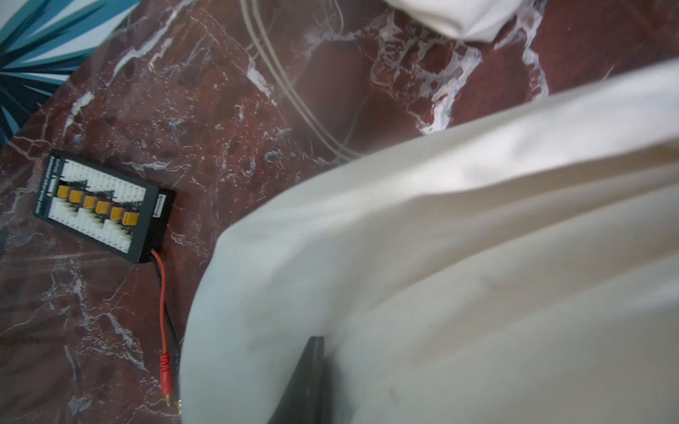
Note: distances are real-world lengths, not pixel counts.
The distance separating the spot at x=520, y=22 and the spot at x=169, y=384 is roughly 40.5 centimeters.
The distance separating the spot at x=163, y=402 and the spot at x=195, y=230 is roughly 15.3 centimeters.
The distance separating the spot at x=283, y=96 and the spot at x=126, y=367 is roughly 28.7 centimeters.
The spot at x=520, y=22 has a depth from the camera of 17.9 centimeters.
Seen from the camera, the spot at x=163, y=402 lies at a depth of 22.1 centimeters.
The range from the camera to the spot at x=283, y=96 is 21.4 centimeters.
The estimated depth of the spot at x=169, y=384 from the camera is 21.4 centimeters.
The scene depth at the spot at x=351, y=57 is 20.3 centimeters.
